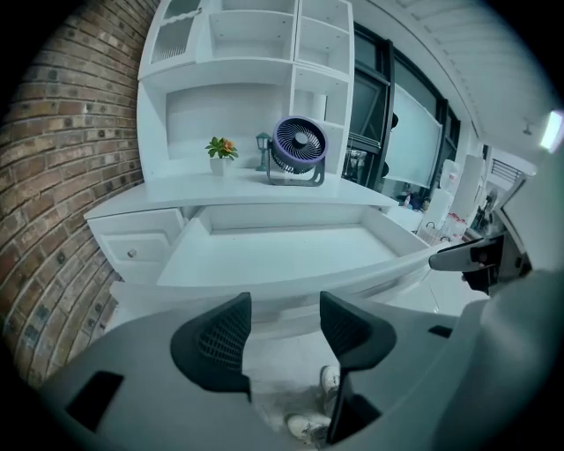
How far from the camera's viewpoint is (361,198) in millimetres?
322

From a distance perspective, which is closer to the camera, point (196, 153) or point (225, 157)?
point (225, 157)

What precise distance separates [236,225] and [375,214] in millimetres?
462

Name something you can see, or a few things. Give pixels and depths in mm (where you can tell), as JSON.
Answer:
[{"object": "small closed drawer", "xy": [132, 241]}, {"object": "small potted plant", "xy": [220, 150], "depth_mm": 412}]

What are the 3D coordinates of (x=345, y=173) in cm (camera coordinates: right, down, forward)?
(75.3, -64.6, 146.2)

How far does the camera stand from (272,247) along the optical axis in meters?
0.332

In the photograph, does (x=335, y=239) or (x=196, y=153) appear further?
(x=196, y=153)

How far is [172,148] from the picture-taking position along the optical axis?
2.053 ft

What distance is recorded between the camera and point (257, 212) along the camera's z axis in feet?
1.257

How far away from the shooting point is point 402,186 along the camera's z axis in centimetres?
166.8

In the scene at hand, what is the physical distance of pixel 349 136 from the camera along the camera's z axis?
1.084 metres

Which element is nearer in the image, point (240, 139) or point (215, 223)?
point (215, 223)

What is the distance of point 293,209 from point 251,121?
0.683m

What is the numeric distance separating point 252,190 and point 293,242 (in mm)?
170

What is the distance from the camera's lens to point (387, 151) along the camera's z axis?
124.6 cm

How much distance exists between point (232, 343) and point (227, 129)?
945 mm

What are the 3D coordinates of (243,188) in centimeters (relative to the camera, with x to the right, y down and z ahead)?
(-9.7, -9.2, 31.3)

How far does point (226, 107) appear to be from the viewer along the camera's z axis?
0.600m
